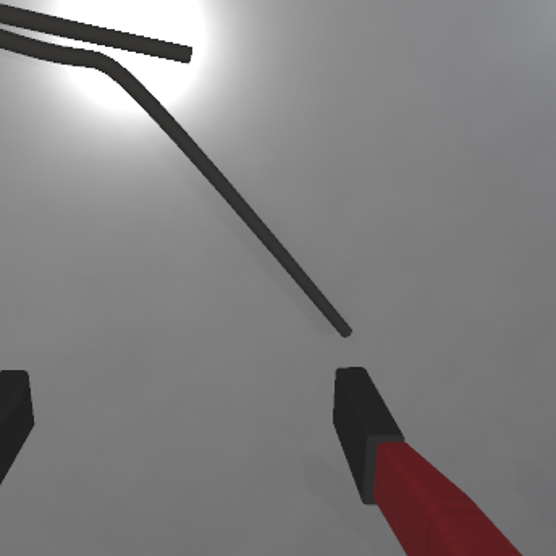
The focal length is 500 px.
Is pixel (42, 353) sitting left or right of the fingertips? Return JSON.
=> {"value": "left"}
How far should I advance the hand so its fingertips are level with pixel (42, 353)? (in mm) Return JSON.
=> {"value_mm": 106}
